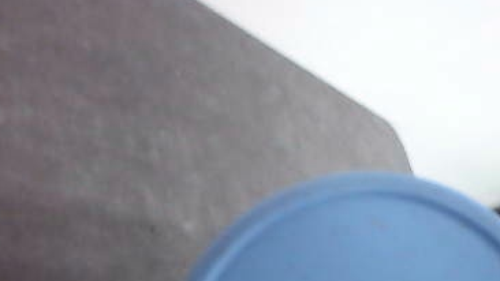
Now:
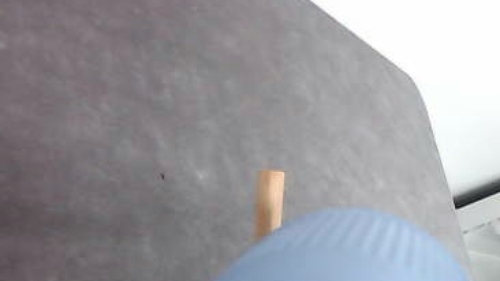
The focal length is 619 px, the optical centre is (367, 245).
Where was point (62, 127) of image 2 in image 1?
[57, 189]
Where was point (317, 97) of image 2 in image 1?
[298, 147]
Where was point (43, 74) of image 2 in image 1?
[38, 142]
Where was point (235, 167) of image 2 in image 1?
[220, 217]
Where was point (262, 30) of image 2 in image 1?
[243, 88]
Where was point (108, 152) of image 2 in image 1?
[100, 209]
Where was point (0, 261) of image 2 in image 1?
out of view
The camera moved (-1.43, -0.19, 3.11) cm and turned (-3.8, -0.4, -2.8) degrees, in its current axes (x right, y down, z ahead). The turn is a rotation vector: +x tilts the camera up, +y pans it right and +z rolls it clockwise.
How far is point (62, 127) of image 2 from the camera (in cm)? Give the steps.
In image 1: (57, 189)
Lens distortion: small
With the camera's turn undone = (57, 189) rotated by (3.8, 0.4, 2.8) degrees = (64, 132)
Parallax in y = 132 - 127 = 5 px, too small to triangulate
Estimated depth ≈ 38.3 cm
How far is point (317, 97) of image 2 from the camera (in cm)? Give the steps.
In image 1: (298, 147)
Lens distortion: small
With the camera's turn undone = (298, 147) rotated by (3.8, 0.4, 2.8) degrees = (307, 101)
Parallax in x = 307 - 317 = -10 px
Pixels from centre = 307 - 367 = -60 px
Depth = (focal length · move right - pixels from centre · move ahead) / parallax = (619 · (-1.43) - (-60) · 3.11) / (-10) = (-885.17 - (-186.6)) / (-10) = -698.57 / (-10) = 69.9 cm
